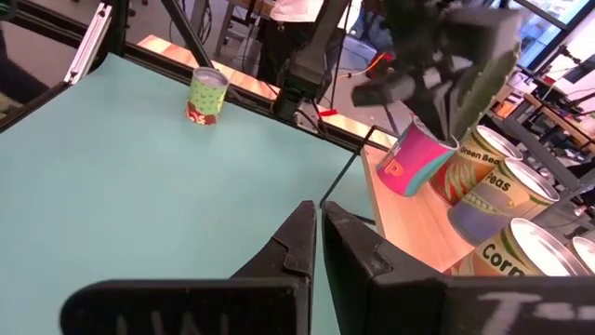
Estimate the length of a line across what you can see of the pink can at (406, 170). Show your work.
True span ≈ 8.3 cm
Edges: (391, 189), (433, 137)
Apparent span = √((433 − 391)² + (189 − 137)²) = 67 px
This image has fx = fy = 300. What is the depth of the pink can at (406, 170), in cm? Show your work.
Depth = focal length × true span / apparent span = 300 × 8.3 / 67 = 37.2 cm
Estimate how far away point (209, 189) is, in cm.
46.1
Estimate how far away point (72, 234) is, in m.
0.332
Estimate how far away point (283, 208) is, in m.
0.495
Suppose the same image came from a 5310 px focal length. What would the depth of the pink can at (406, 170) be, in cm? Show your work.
Depth = focal length × true span / apparent span = 5310 × 8.3 / 67 = 657.8 cm
